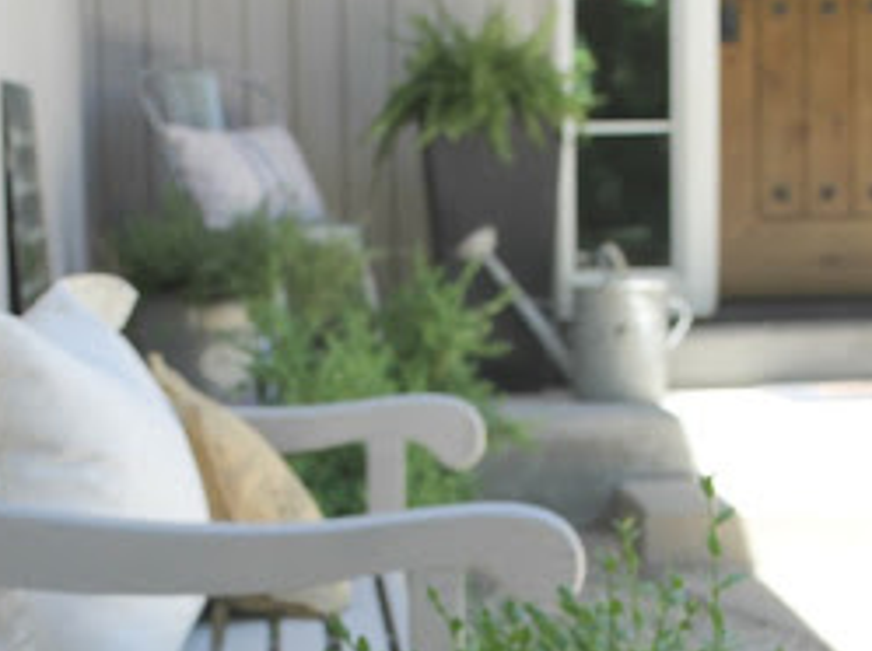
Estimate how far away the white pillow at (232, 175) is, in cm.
631.6
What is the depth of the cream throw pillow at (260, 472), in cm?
333.0
